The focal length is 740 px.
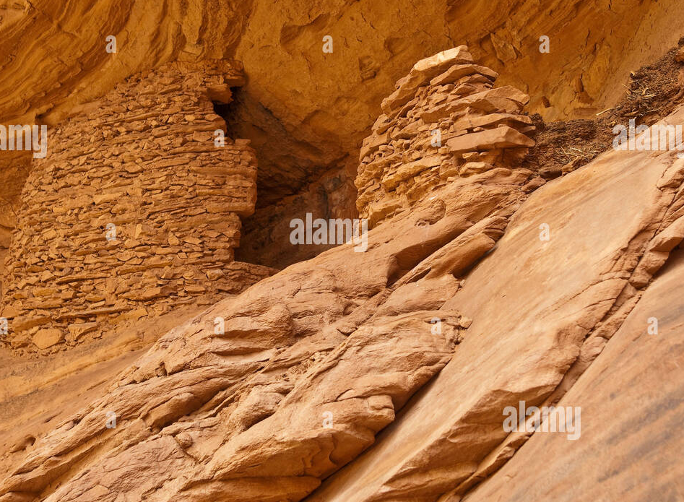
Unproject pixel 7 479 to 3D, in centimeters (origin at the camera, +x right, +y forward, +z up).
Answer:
(-203, 442, -139)

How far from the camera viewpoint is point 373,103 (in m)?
9.50

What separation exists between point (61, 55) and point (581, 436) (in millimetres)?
8457

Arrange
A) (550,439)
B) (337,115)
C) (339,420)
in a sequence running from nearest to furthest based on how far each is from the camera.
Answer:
(550,439)
(339,420)
(337,115)

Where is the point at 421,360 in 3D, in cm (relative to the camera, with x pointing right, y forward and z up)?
(39, 362, -53)

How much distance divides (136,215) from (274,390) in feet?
16.7

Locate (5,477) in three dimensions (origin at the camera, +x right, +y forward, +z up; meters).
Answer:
(-2.13, 4.60, -1.43)

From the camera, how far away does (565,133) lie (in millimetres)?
5366

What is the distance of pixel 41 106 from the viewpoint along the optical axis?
968 centimetres

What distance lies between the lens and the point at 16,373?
7.61 m

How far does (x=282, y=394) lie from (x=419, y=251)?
1.40 meters

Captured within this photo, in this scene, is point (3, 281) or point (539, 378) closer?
point (539, 378)

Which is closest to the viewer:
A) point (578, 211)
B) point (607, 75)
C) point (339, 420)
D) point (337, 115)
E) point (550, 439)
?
point (550, 439)

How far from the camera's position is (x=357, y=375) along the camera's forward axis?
11.8 ft

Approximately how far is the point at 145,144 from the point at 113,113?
82 cm

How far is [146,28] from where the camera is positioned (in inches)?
358

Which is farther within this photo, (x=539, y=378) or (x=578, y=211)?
(x=578, y=211)

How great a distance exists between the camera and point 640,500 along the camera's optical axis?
7.56ft

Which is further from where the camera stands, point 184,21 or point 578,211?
point 184,21

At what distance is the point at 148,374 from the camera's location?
15.4ft

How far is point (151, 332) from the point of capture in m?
7.45

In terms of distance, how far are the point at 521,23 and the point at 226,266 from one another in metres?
4.48

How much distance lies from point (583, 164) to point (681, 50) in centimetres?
153
